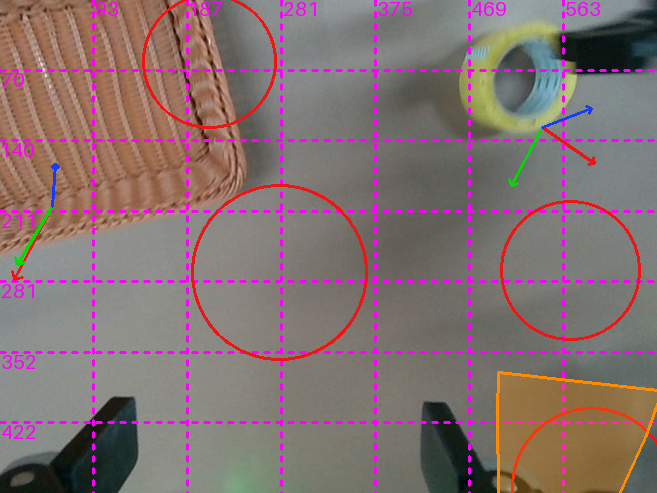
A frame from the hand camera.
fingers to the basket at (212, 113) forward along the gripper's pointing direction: 330 mm
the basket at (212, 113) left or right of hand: left
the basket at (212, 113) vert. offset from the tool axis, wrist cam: up: 164 mm
